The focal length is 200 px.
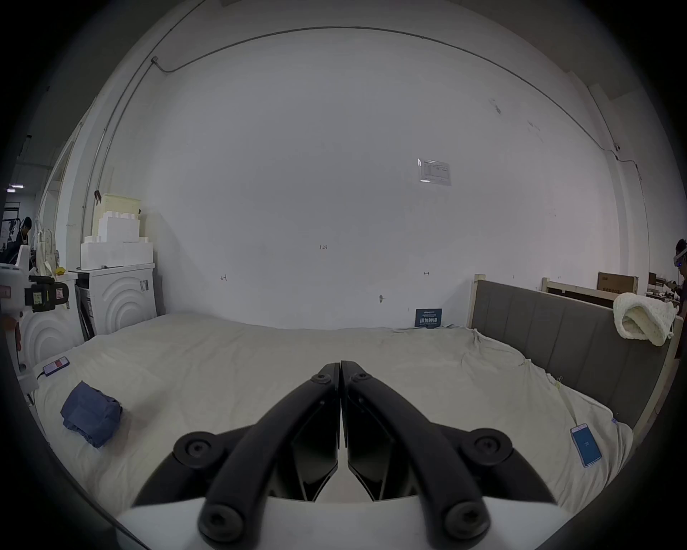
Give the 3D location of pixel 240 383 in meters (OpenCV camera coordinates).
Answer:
(-0.328, 0.344, 0.537)

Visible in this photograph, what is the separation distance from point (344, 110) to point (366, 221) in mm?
783

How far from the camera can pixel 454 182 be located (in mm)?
1092

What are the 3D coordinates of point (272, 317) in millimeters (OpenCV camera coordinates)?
(-428, 252, 1162)

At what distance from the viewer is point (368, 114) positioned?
3.427ft

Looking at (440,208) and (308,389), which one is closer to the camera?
(308,389)

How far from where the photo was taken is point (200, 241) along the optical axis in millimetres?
1123

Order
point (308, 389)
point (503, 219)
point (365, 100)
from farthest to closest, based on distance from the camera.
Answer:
1. point (503, 219)
2. point (365, 100)
3. point (308, 389)

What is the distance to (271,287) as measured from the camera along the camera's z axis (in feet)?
3.766

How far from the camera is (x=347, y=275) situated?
1144 millimetres

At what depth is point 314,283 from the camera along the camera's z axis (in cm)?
114.7

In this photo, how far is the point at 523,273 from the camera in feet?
3.739

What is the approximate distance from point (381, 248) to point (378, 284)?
7.96 inches

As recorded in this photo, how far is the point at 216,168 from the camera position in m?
1.072

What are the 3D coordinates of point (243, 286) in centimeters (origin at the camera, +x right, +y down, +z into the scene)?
(-61.4, 6.8, 114.8)

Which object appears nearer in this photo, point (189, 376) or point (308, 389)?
point (308, 389)

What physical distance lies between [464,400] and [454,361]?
24.8 cm

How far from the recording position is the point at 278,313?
1160mm

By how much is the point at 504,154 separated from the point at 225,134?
206.6cm

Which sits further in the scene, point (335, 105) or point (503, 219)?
point (503, 219)

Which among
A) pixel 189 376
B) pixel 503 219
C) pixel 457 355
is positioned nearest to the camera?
pixel 189 376

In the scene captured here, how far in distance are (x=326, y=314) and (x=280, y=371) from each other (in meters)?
0.543

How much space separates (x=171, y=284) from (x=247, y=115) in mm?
1340
